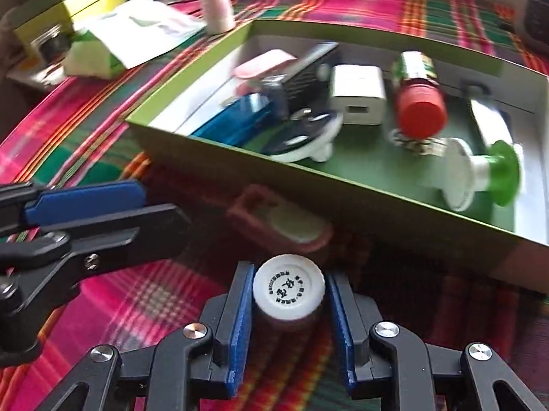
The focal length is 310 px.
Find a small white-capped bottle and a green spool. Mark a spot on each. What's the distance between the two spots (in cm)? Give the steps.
Small white-capped bottle: pixel (288, 288), depth ≈ 10.9 cm
Green spool: pixel (485, 171), depth ≈ 12.1 cm
Difference across the image ≈ 10.0 cm
Depth difference = 12.1 - 10.9 = 1.2 cm
Straight-line distance = √(difference across the image² + depth difference²) = √(10.0² + 1.2²) = 10.1 cm
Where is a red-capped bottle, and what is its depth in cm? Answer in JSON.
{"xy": [417, 96], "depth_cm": 15.2}
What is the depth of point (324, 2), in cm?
35.2
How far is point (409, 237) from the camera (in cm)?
11.9
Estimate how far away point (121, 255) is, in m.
0.09
